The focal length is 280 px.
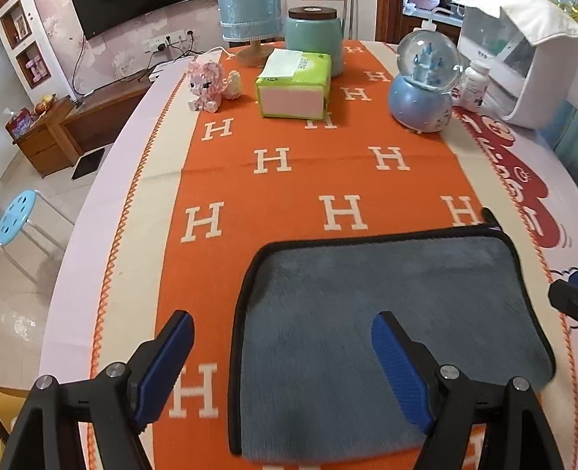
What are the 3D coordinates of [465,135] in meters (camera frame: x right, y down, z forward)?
(0.284, -0.161, 0.356)

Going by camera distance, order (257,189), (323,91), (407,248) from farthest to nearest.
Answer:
1. (323,91)
2. (257,189)
3. (407,248)

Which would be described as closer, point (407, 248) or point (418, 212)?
point (407, 248)

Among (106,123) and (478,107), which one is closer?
(478,107)

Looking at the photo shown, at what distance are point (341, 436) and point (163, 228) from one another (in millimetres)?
267

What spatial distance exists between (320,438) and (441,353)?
0.116 m

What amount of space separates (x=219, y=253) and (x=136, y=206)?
0.467 ft

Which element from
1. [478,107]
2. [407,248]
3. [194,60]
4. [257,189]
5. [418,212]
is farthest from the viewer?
[194,60]

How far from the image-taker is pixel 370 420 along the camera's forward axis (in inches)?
6.17

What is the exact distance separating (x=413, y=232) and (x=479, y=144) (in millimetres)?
248

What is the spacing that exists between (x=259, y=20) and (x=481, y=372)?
630 millimetres

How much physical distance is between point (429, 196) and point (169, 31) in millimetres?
2030

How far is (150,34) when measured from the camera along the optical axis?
1.376 m

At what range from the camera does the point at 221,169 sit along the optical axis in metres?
0.331

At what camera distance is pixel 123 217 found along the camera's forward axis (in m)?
0.301

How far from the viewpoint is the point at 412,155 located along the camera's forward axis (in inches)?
12.95

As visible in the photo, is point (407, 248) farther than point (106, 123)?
No

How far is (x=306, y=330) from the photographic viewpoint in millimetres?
206

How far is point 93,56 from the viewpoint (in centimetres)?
136.3

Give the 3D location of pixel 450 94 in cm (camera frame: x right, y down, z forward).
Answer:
(23.4, -20.4, 31.1)

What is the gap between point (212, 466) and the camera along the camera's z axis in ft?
0.507

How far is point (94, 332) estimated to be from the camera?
0.219 meters

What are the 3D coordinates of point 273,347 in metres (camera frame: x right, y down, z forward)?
(-0.011, 0.086, 0.199)
